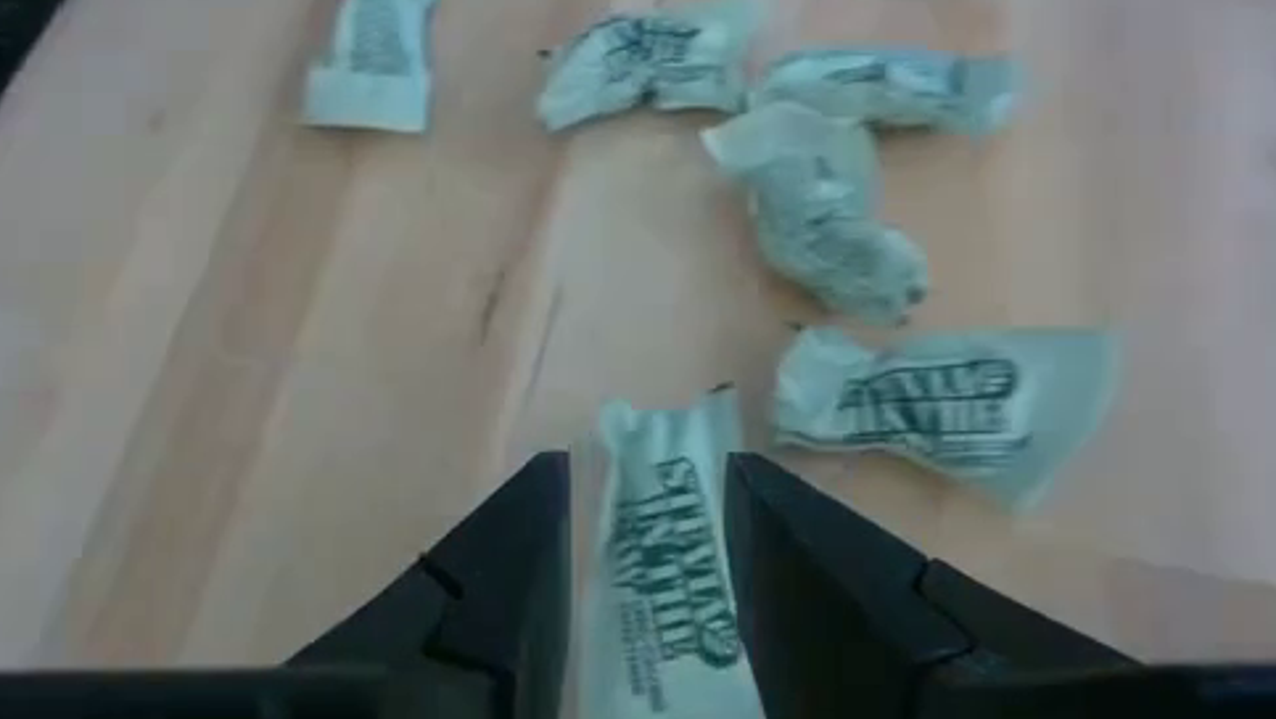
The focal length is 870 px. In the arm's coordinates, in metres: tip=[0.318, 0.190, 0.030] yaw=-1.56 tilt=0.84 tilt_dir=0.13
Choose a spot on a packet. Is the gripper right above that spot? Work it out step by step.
Packet: at (669, 699)
Spot straight below the gripper: (677, 559)
Offset right in the image ≈ -0.002 m
Offset up in the image ≈ -0.020 m
Image right, in the arm's axes = (cos(yaw), sin(yaw)) = (cos(-1.56), sin(-1.56)) = (0.011, -1.000)
Image up, in the arm's axes = (-sin(yaw), cos(yaw)) = (1.000, 0.011)
Move = offset right × image right + offset up × image up = -0.002 × (0.011, -1.000) + (-0.020) × (1.000, 0.011) = (-0.020, 0.002) m
Goal = tip + move = (0.318, 0.190) + (-0.020, 0.002) = (0.298, 0.192) m
Length of the move = √((-0.020)² + 0.002²) = 0.02010 m
Lined up (within 0.02 m)? 0.02010 ≥ 0.02, so no
